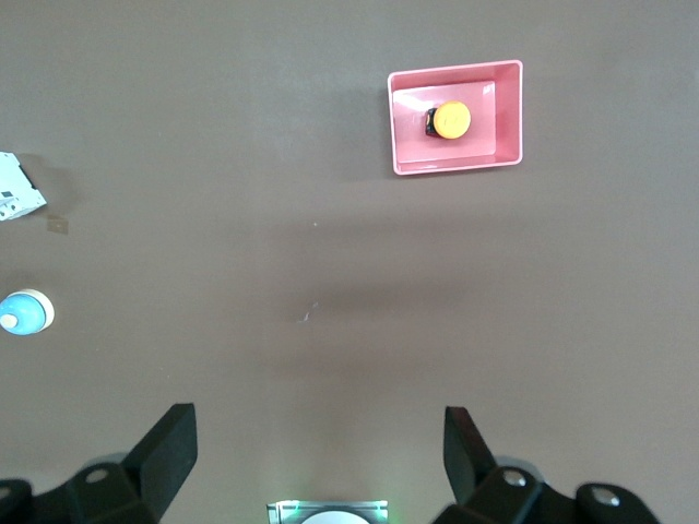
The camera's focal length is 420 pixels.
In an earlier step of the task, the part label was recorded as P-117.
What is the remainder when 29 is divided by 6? The remainder when 29 is divided by 6 is 5.
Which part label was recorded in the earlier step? P-117
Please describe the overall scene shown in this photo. The photo shows a plain grey-brown surface with a pink rectangular tray holding a round yellow item near the upper right. A white object and a blue and white object sit at the left edge. Two black gripper fingers extend into view from the bottom corners, with a shiny, pale object between them at the bottom edge.
I want to know how far the pink bin located at (509, 110) is from the spot at pixel (306, 166). Give it in millimetres. 253
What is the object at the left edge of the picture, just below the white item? A blue and white bottle-like object
i need the depth for the spot at pixel (614, 364)
Give it in millimetres. 614
Judge whether the yellow button located at (453, 119) lies more than 300 mm away from the camera. Yes
what depth is the pink bin located at (509, 110) at
Give it in millimetres. 486
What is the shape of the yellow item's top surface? The top surface of the yellow item is round.
